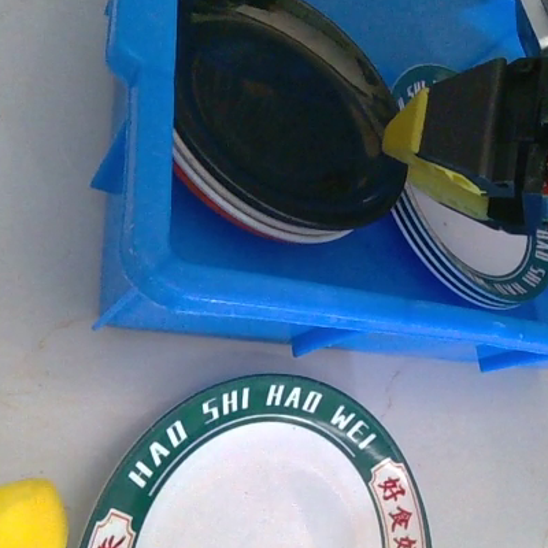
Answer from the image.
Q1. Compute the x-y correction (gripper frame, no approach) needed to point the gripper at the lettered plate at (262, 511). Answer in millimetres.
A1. You'd move 29 millimetres to the left and 122 millimetres down.

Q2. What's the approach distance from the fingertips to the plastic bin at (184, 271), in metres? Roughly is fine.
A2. About 0.08 metres along the axis.

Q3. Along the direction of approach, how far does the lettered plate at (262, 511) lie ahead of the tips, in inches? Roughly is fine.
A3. 4 inches ahead.

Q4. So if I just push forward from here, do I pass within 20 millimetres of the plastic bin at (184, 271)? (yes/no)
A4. No.

